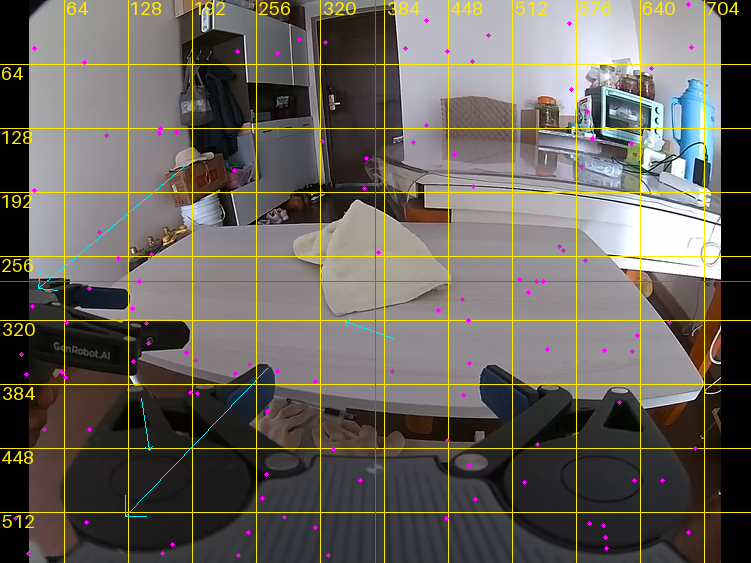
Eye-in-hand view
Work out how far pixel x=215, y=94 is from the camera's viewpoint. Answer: 6.2 ft
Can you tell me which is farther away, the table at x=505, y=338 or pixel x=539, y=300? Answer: pixel x=539, y=300
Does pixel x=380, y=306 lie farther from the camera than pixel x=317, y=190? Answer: no
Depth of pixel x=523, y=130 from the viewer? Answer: 4.8 ft
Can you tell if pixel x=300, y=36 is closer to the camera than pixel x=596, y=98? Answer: no
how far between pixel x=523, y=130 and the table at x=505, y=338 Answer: 5.5 ft
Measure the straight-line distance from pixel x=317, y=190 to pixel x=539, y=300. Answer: 10.3 ft
